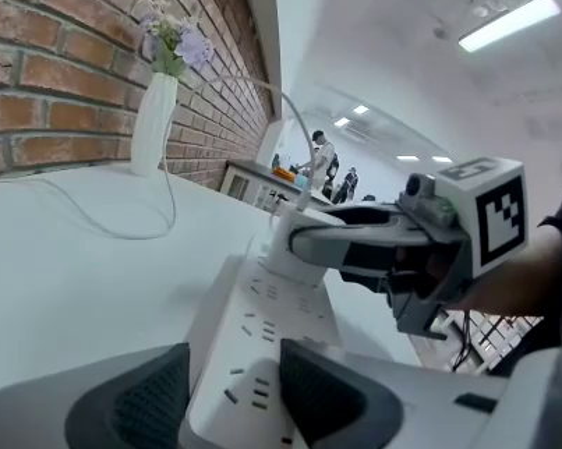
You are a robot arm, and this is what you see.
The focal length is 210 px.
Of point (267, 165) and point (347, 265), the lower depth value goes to point (347, 265).
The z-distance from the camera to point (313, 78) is 270.5 centimeters.
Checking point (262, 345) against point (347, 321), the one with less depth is point (262, 345).
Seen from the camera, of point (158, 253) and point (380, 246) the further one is point (158, 253).
